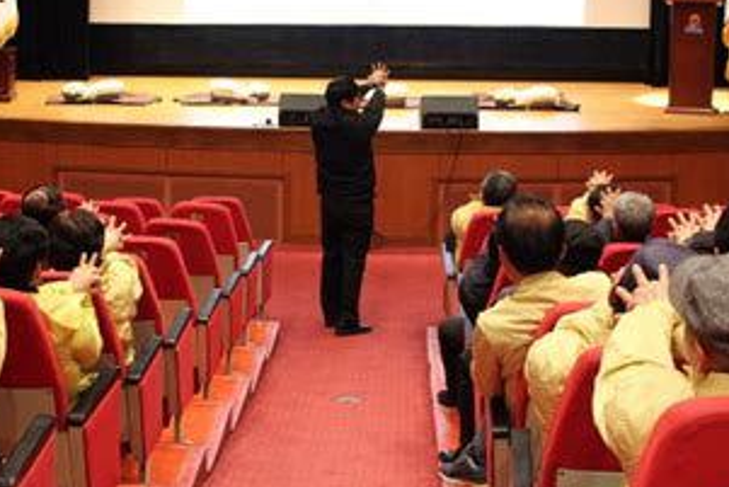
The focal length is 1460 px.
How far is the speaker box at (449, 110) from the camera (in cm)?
927.3
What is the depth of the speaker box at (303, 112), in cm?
925.8
